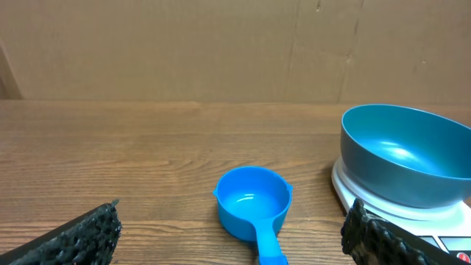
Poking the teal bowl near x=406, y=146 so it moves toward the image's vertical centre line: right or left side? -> right
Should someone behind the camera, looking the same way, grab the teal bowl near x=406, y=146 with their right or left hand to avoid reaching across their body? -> right
